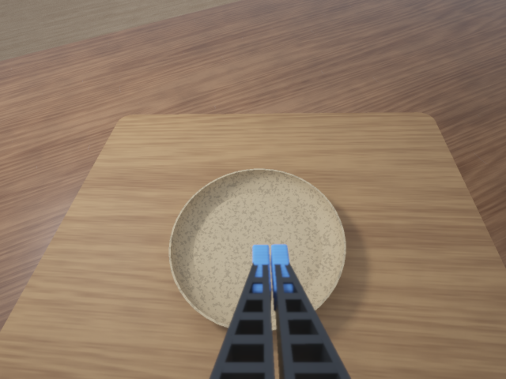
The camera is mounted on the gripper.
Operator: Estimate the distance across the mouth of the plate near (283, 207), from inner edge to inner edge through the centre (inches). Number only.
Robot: 6.0
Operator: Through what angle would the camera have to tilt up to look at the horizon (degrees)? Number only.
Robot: 53
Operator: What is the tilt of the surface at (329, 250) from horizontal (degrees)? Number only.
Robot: 33
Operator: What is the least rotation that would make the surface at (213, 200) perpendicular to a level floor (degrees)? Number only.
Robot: 55
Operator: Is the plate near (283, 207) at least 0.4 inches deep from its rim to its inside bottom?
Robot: yes
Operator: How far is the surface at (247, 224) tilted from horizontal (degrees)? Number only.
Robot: 0
